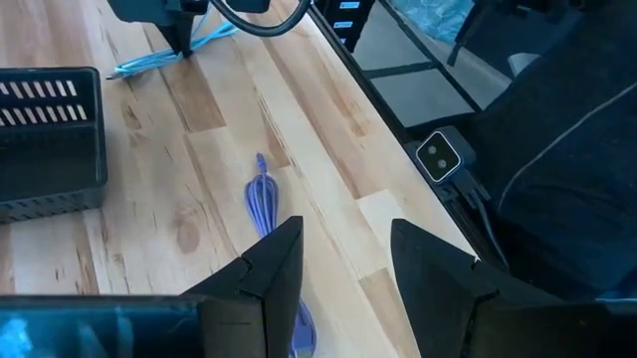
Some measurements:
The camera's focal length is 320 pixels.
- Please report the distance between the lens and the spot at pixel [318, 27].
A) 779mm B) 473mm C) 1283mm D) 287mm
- B
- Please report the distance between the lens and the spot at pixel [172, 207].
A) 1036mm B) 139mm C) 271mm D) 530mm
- C
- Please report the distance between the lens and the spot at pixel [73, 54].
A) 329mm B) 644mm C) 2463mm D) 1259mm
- A
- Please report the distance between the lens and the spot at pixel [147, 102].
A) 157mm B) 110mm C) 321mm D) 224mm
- C
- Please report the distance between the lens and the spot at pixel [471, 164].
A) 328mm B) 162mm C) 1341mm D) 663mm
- A
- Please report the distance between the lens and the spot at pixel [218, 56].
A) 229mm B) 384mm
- B
